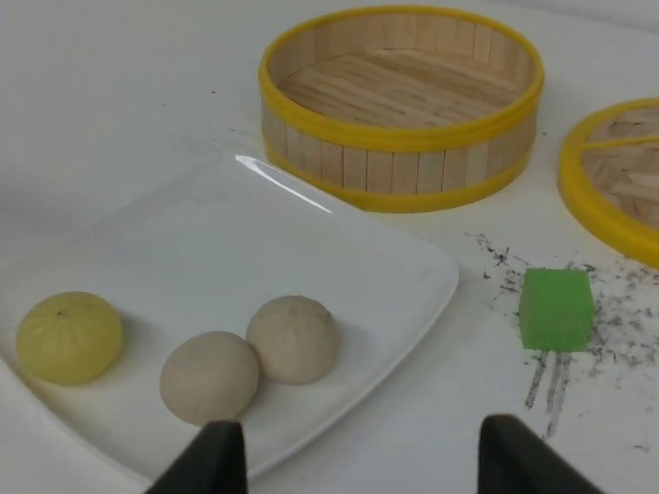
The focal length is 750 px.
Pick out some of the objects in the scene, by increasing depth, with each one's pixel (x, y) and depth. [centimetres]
- beige round dumpling: [210, 376]; 38.2 cm
- beige round dumpling: [294, 339]; 40.0 cm
- yellow round dumpling: [66, 338]; 40.3 cm
- green cube: [557, 308]; 42.7 cm
- bamboo steamer basket: [380, 108]; 61.5 cm

